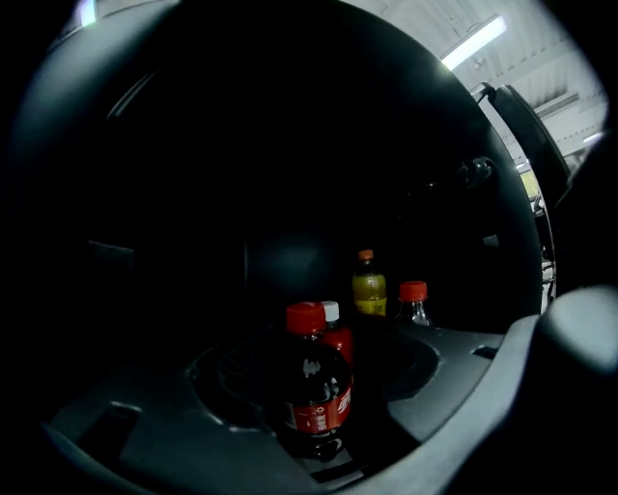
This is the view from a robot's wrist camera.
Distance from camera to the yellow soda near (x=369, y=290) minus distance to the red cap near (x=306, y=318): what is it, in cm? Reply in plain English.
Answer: Close to 12.8 cm.
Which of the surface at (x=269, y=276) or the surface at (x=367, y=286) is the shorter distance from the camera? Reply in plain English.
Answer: The surface at (x=367, y=286) is in front.
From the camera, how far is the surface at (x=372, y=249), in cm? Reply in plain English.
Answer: 27.0 cm.
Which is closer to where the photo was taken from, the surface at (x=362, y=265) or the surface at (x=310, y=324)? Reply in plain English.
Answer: That's the surface at (x=310, y=324).
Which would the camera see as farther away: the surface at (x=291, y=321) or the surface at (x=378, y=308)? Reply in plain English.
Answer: Probably the surface at (x=378, y=308).
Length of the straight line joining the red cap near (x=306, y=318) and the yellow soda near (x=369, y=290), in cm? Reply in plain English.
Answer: Looks like 16.3 cm.
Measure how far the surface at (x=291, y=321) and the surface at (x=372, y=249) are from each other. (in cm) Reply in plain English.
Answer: Estimated: 22.3 cm.
